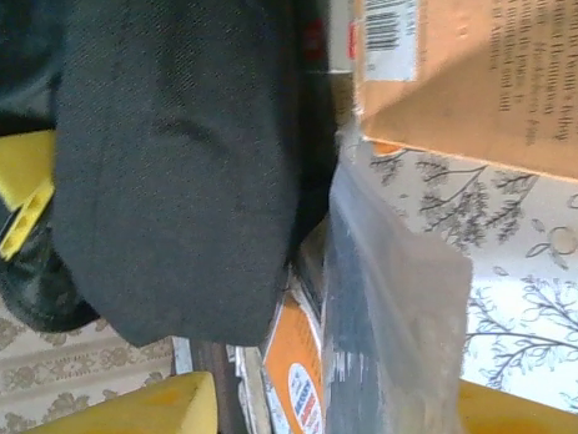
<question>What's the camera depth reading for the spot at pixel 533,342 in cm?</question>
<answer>It's roughly 16.3 cm from the lens.</answer>
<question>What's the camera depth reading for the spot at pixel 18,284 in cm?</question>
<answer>It's roughly 24.7 cm from the lens.</answer>
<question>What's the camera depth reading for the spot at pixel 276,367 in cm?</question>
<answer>It's roughly 35.2 cm from the lens.</answer>
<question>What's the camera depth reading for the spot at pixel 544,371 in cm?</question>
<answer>It's roughly 16.0 cm from the lens.</answer>
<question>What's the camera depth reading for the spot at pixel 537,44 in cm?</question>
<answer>It's roughly 12.8 cm from the lens.</answer>
